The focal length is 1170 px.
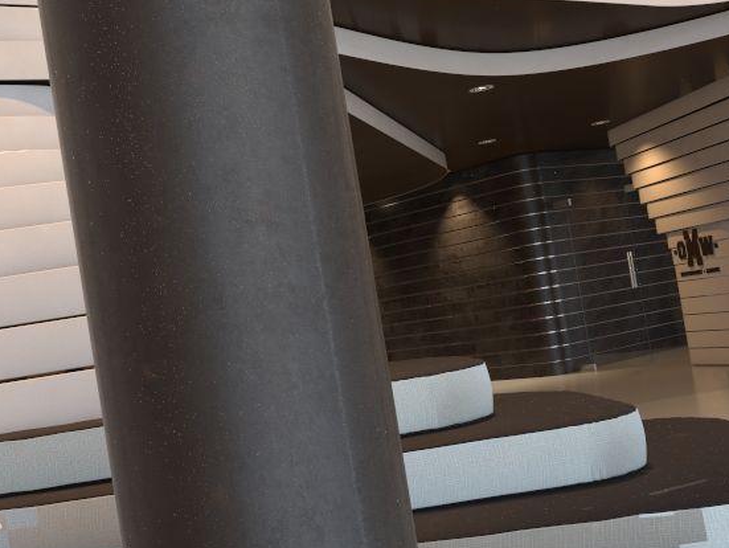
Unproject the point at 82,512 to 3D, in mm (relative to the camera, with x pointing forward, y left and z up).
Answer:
(3219, 794, -674)

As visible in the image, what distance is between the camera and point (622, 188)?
13666 mm

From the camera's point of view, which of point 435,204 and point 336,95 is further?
point 435,204

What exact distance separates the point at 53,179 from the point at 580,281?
1037 centimetres

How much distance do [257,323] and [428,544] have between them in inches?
65.0

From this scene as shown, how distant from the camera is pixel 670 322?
1335 cm

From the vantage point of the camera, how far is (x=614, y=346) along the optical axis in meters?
14.0

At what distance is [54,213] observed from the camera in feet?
14.3

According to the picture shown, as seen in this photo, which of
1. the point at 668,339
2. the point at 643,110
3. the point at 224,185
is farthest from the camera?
the point at 668,339

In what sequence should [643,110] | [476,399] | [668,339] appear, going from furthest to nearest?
[668,339], [643,110], [476,399]

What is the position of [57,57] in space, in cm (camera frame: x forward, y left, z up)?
(141, 38, 27)

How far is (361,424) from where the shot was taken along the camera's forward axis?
1.39 meters

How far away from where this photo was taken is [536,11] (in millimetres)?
7845

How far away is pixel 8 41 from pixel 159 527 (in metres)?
4.03

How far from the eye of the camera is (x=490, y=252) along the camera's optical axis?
14.8m

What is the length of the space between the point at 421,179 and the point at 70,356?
999cm

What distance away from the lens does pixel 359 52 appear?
7425 mm

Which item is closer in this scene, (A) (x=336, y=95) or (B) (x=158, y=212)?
(B) (x=158, y=212)

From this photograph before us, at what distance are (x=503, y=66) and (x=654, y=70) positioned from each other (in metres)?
1.70

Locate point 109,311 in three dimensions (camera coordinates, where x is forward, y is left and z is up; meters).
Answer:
(1.38, 0.31, -0.05)

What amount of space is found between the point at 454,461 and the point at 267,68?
201cm

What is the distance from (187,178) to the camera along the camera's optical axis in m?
1.33

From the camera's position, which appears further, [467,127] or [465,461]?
[467,127]
